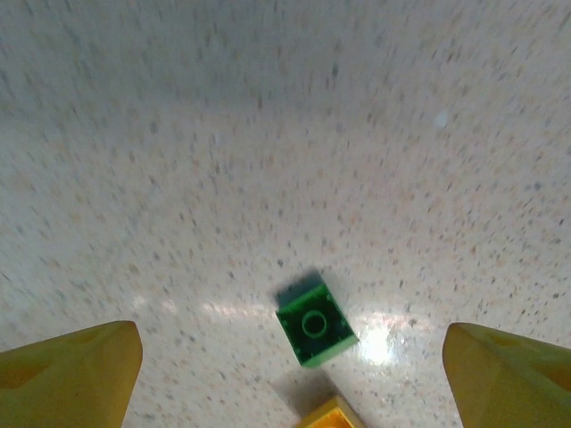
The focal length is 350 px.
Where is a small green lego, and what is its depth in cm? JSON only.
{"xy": [318, 330], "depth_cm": 18.3}
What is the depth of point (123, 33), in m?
0.16
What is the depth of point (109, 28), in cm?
16.0
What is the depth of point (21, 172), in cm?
17.0
